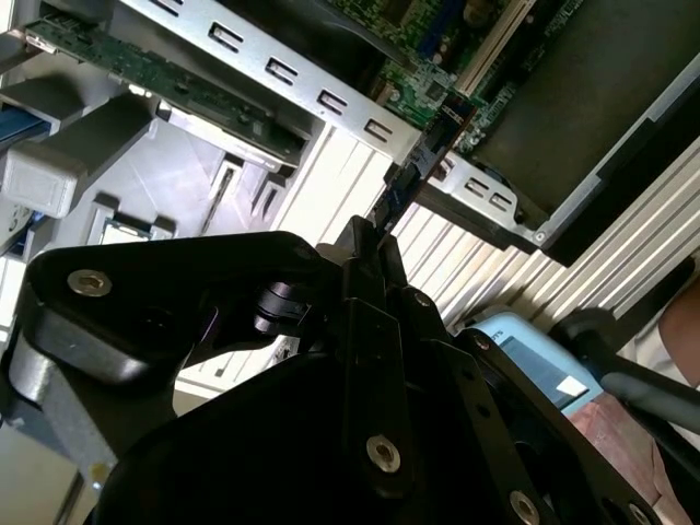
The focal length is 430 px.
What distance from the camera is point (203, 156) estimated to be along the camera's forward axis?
1.115 feet

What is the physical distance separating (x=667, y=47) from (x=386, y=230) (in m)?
0.204

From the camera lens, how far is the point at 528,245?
0.774 ft

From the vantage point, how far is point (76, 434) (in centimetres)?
6.6

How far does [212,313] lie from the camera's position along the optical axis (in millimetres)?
91

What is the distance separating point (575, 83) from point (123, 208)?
1.146ft

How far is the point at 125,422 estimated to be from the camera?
6.4cm

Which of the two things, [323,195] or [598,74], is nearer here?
[598,74]

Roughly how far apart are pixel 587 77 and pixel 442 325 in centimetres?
23.9

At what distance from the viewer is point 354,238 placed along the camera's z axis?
0.139 m

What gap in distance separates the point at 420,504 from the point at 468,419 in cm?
1.8

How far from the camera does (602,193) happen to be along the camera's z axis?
206mm

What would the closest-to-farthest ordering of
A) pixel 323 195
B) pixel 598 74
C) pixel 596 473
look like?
1. pixel 596 473
2. pixel 598 74
3. pixel 323 195

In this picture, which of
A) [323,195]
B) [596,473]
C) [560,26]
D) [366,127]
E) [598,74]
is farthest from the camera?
[323,195]

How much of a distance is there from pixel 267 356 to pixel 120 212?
0.210 meters

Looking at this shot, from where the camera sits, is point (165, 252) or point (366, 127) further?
point (366, 127)

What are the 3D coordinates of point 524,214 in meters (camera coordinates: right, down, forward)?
(0.090, -0.024, 0.222)

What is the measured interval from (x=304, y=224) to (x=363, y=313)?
0.300 metres

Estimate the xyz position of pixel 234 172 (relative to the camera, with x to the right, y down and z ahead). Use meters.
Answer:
(-0.087, -0.068, 0.329)

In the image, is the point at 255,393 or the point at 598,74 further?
the point at 598,74

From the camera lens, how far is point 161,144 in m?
0.331

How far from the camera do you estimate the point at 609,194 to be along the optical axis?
0.676 feet

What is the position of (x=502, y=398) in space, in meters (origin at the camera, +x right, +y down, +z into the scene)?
(0.037, 0.033, 0.103)
